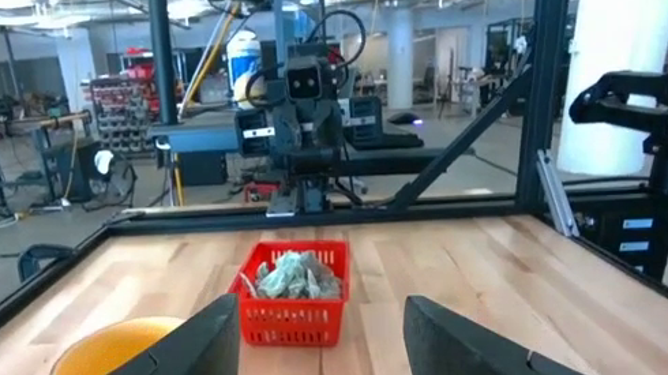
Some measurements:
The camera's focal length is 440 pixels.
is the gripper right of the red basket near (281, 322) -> yes
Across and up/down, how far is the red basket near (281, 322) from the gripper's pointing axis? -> left by 1.2 cm / down by 12.6 cm
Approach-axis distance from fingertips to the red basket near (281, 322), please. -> roughly 20.8 cm
